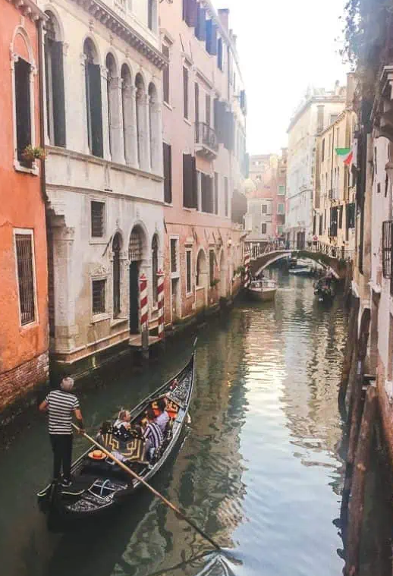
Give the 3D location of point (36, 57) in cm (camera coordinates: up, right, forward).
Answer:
(350, -242, 915)

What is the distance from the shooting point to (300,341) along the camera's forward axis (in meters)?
17.2

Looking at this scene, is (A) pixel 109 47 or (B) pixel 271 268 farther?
(B) pixel 271 268

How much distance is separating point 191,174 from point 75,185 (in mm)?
7997

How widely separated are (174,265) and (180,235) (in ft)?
3.77

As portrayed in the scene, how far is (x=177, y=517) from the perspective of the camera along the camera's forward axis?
6.47 meters

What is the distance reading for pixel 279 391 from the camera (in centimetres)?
1175

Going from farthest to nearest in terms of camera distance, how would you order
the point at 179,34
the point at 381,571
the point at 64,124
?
the point at 179,34 → the point at 64,124 → the point at 381,571

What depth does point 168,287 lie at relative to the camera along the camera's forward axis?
15723 mm

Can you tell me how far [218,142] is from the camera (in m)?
21.2

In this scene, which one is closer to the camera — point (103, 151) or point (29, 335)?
point (29, 335)

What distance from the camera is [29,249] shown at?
8.91 meters

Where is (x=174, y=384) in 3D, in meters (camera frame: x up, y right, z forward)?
(-1.53, -0.36, 9.70)

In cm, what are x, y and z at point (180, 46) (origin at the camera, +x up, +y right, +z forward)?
(676, -44, 1699)

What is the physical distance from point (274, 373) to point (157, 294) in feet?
11.1

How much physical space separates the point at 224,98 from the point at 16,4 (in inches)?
612

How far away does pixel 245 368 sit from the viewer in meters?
13.7

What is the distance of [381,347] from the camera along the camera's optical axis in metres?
8.09

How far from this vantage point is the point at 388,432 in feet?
22.7

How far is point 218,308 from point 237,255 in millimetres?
5991

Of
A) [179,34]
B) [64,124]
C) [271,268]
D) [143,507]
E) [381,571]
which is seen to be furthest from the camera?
[271,268]

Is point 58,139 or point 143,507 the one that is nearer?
point 143,507

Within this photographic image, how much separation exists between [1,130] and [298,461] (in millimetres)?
5919
